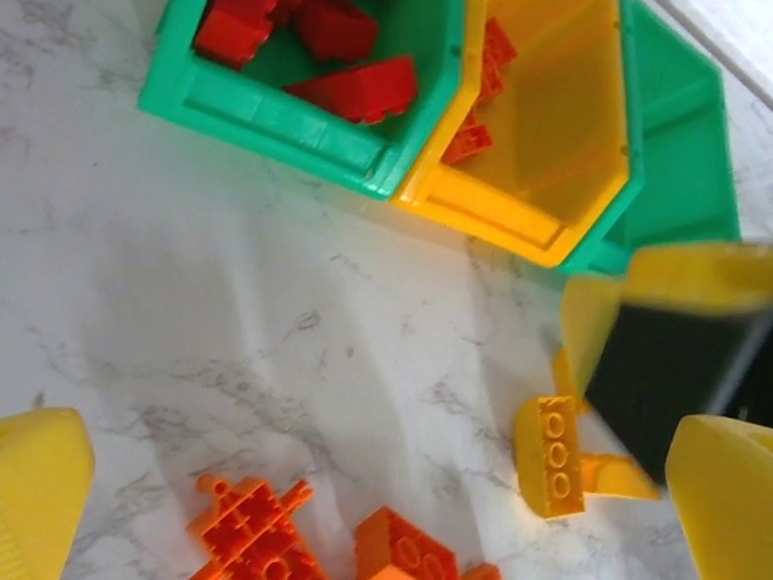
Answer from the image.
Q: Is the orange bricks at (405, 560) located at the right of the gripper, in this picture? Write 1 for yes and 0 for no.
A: 1
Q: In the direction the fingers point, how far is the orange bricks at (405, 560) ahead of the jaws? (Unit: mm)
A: Looks like 82 mm.
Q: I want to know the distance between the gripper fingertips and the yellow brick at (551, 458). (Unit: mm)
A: 251 mm in a straight line.
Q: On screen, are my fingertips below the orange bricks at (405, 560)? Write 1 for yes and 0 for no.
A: 0.
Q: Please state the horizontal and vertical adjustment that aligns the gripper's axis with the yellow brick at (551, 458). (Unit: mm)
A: To center the yellow brick at (551, 458) on the tool axis, the gripper moves 93 mm to the right and 175 mm down.
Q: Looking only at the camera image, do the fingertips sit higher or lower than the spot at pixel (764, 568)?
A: The fingertips are higher in the camera image.
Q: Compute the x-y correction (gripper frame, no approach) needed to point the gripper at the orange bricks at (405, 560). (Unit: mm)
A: It's 11 mm to the right and 158 mm down in the gripper's frame.
